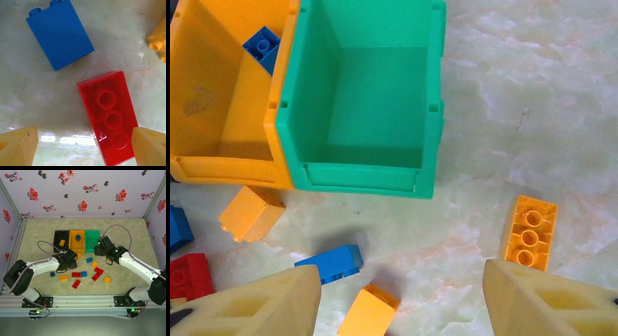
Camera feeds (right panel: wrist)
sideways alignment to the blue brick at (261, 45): Left 5 in
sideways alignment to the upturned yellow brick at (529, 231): Right 4 in
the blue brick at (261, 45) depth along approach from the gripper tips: 9 in
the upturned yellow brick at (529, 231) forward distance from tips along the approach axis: 4 in
